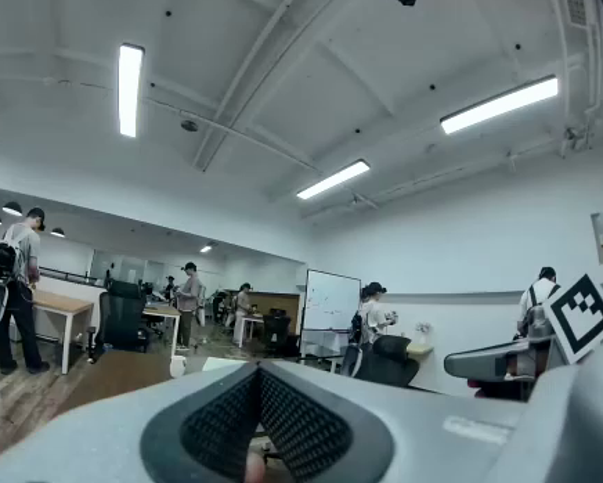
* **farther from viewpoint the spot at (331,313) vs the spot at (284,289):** The spot at (284,289).
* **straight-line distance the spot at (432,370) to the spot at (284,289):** 11.5 feet.
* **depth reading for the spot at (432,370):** 8.2 feet.
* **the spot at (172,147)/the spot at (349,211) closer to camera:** The spot at (172,147).
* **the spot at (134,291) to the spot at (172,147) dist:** 8.6 feet.
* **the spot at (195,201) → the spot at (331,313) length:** 9.8 feet.
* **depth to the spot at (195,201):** 11.0 feet.
